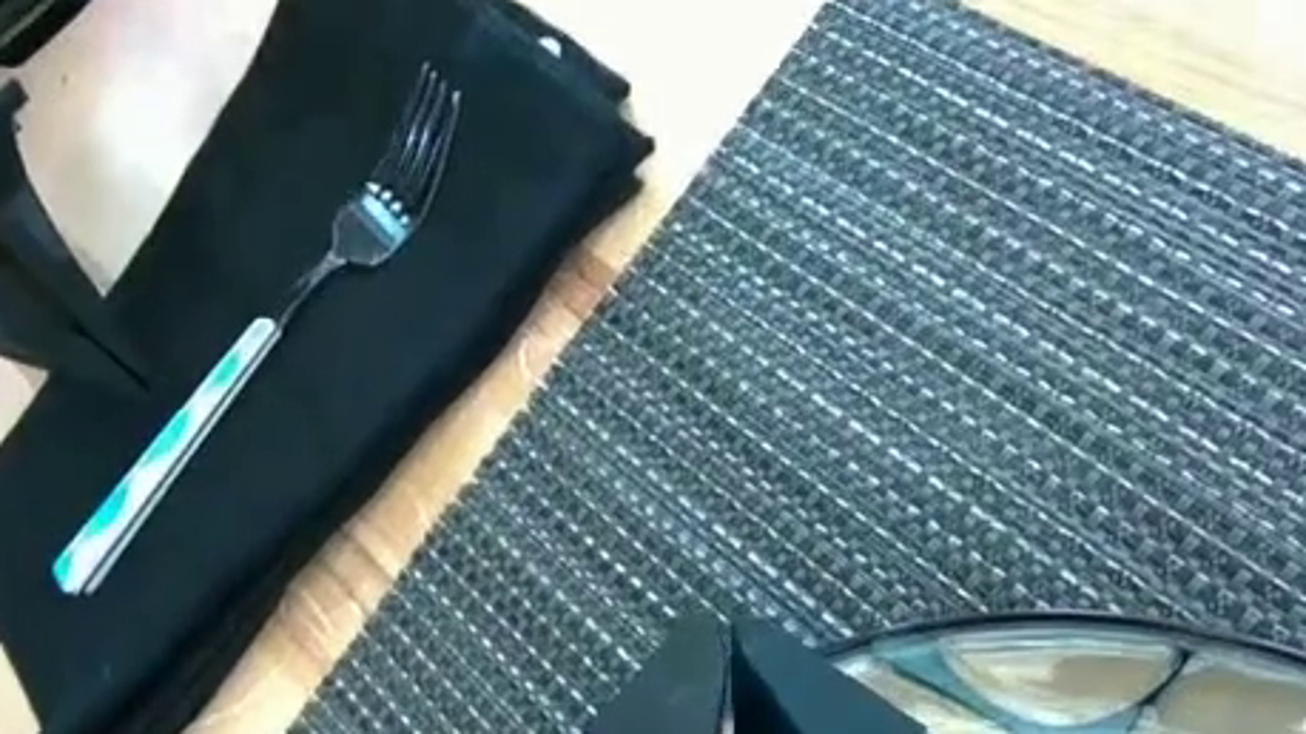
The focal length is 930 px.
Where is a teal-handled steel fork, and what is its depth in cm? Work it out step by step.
Location: (377, 217)
Edge pixels: (87, 594), (459, 94)
Apparent size = √((459 - 87)² + (594 - 94)²) = 623 px
Actual size ≈ 17.9 cm
Distance from the camera = focal length · actual size / apparent size = 930 · 17.9 / 623 = 26.7 cm
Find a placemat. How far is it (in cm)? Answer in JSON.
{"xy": [1017, 354], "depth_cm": 19.2}
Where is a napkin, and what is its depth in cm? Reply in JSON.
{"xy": [126, 652], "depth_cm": 25.7}
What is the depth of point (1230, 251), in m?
0.181
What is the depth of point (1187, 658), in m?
0.154
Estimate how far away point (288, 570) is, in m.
0.249
